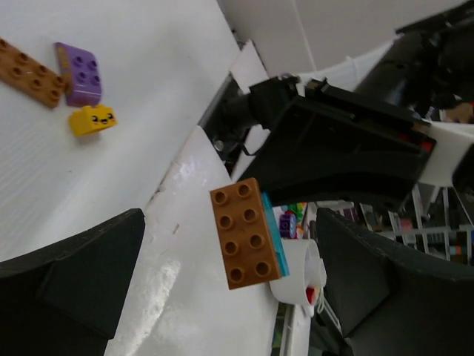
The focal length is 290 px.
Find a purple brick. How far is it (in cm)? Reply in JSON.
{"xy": [80, 73], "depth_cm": 28.6}
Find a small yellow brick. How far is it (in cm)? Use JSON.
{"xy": [92, 119], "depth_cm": 28.0}
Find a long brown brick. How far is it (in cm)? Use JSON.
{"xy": [29, 70], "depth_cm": 25.6}
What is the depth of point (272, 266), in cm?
16.6
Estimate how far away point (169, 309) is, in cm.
36.3
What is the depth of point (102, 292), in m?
0.104
